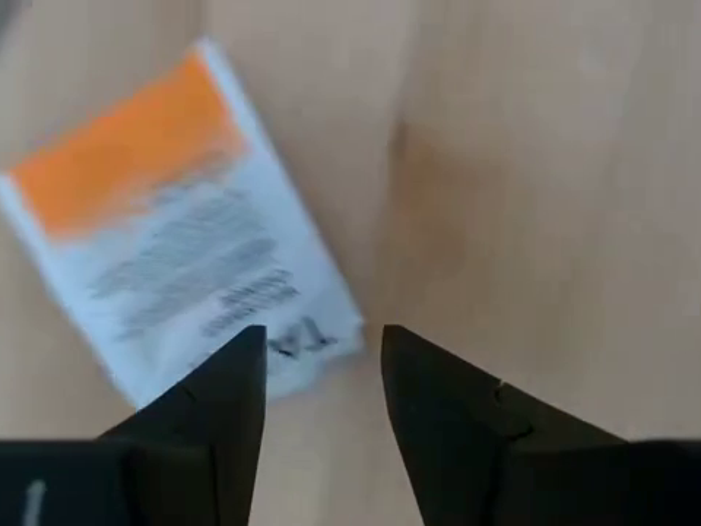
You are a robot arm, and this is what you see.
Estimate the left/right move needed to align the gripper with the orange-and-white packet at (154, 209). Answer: 4.1cm left.
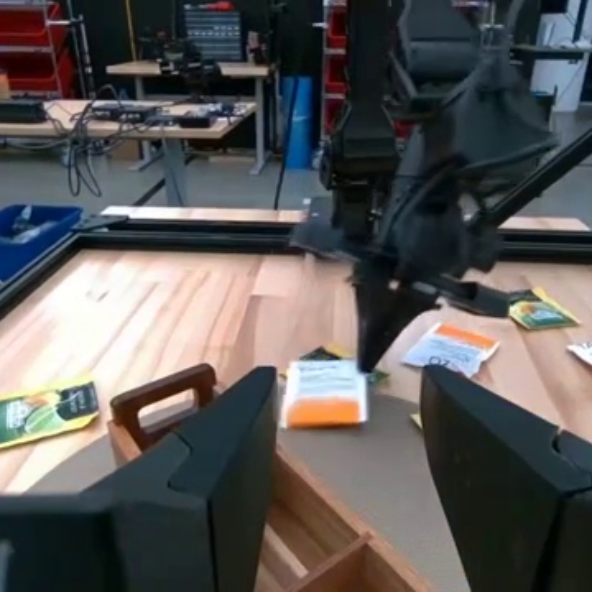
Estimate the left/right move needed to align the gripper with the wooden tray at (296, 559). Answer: 1.4cm left.
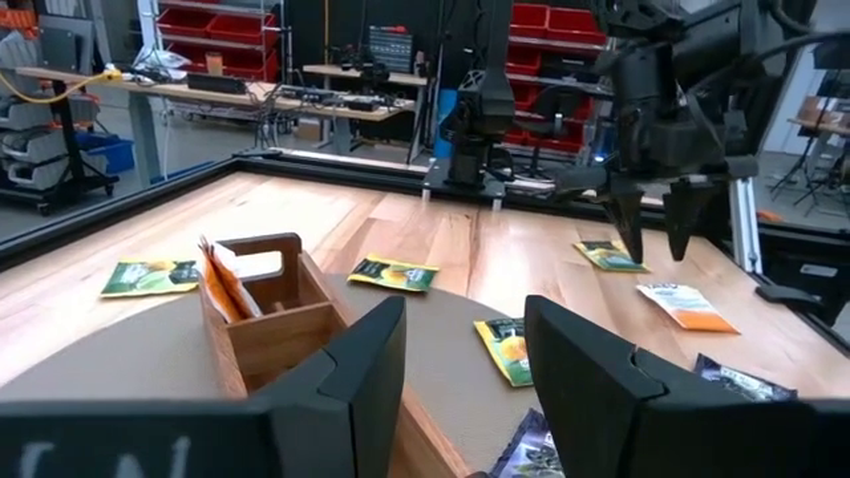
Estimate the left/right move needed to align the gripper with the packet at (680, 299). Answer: 24.3cm right.
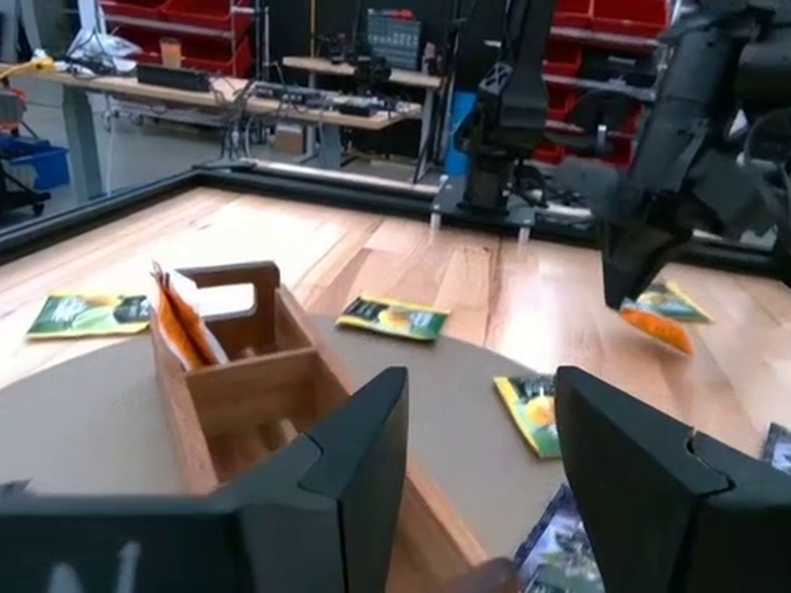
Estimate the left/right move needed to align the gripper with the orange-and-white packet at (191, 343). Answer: 13.1cm left.
